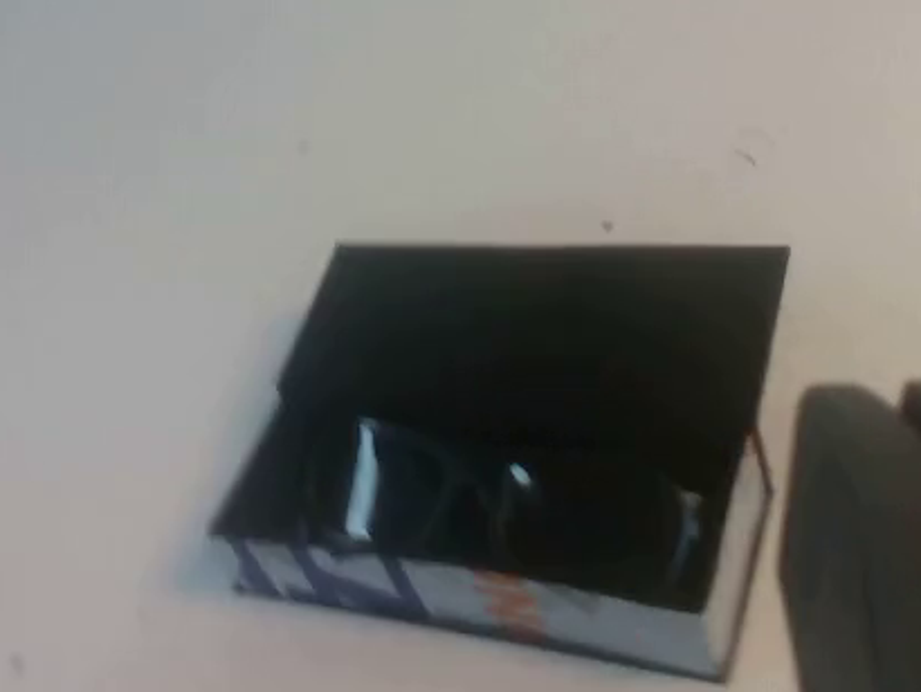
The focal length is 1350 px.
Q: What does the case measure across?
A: around 6.5in
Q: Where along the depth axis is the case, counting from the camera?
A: around 16.2in
